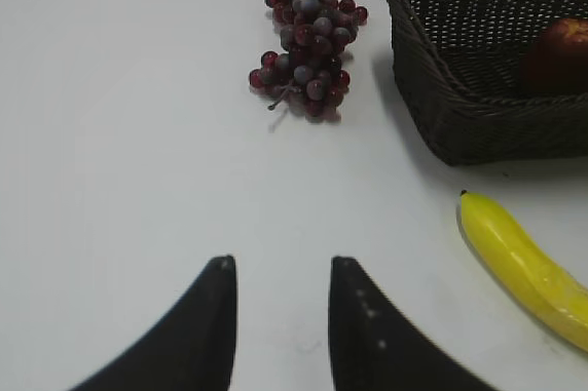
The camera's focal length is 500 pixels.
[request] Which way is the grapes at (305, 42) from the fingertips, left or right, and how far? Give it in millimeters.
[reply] Maybe 24 millimeters right.
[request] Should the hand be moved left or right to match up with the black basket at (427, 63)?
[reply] The black basket at (427, 63)? right.
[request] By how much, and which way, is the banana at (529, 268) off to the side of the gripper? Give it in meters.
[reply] Roughly 0.174 meters right for the banana at (529, 268).
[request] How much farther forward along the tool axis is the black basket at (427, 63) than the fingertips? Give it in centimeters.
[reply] Around 29.5 centimeters forward.
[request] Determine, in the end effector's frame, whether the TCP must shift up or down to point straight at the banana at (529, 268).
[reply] The gripper should go down.
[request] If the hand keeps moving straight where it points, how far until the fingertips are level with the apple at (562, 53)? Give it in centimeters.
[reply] Close to 35.4 centimeters.
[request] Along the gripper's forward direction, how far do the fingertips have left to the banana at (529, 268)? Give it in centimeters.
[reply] Close to 20.3 centimeters.
